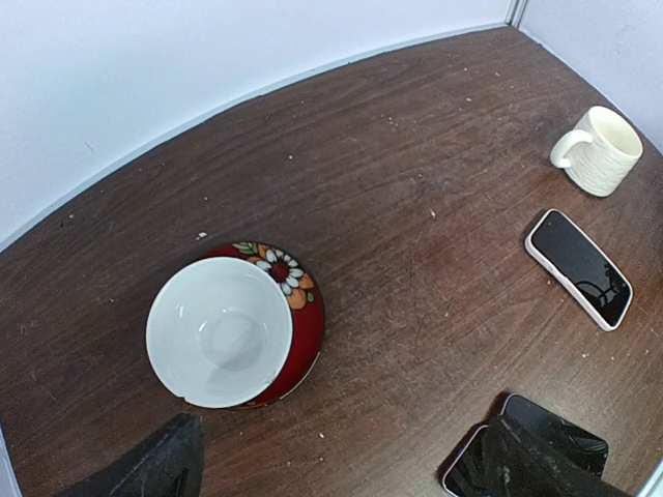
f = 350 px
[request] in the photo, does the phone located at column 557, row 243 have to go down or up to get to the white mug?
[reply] up
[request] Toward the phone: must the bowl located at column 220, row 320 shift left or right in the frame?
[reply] right
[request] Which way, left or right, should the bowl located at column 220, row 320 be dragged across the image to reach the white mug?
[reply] right
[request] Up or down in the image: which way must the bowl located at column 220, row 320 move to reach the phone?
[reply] up
